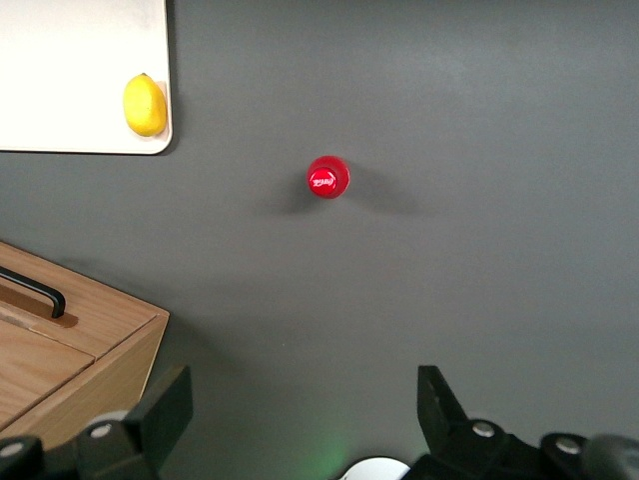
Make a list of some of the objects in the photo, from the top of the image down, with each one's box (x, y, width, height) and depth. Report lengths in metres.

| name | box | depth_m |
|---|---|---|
| white tray | [0, 0, 172, 154] | 0.554 |
| yellow lemon | [123, 73, 44, 64] | 0.519 |
| red bottle | [307, 156, 43, 43] | 0.390 |
| wooden drawer box | [0, 243, 169, 205] | 0.460 |

